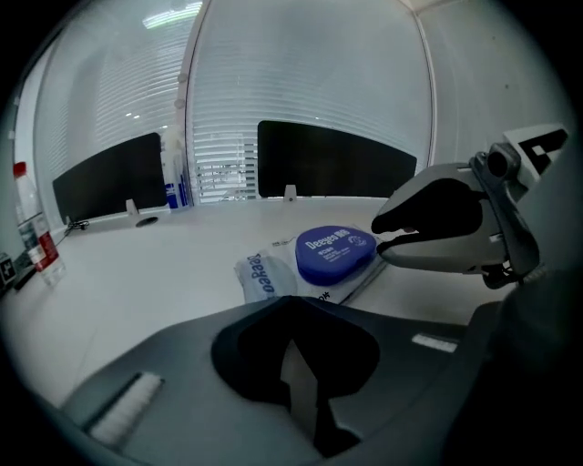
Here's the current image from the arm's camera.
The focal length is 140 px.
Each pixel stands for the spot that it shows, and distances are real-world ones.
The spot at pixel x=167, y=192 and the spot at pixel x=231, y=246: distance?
11.9 in
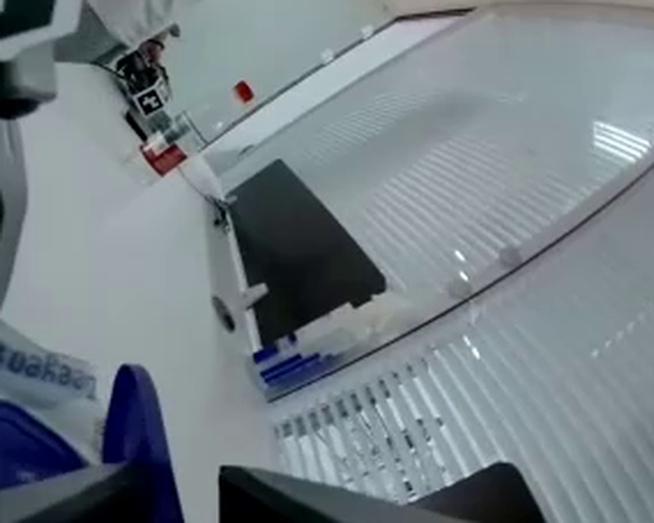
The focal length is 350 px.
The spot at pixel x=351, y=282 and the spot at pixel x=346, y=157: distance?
22.0 in
